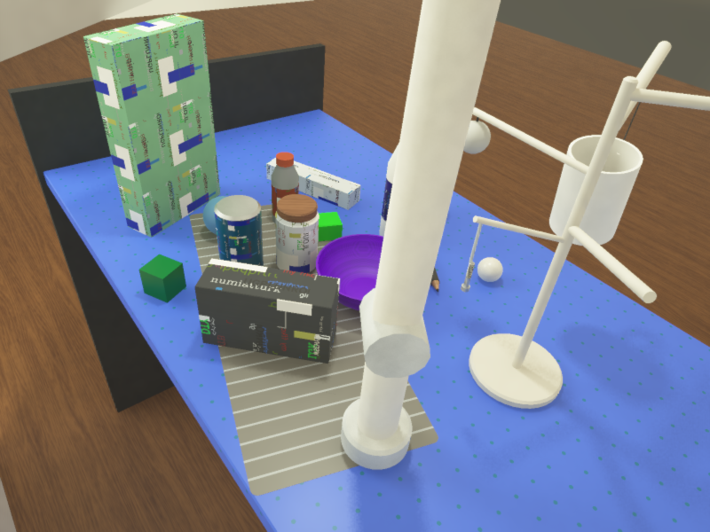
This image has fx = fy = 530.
In the real scene, the ball at (490,269) and pixel (313,358) are separated by 32 cm, point to point.
The range from the camera to the box at (323,185) is 99 cm.
As far as I can tell, the ball at (490,269) is 83 cm from the camera.
The mug at (605,191) appears at a camera distance of 58 cm.
The distance separating pixel (231,68) and the box at (323,185) is roughly 38 cm.
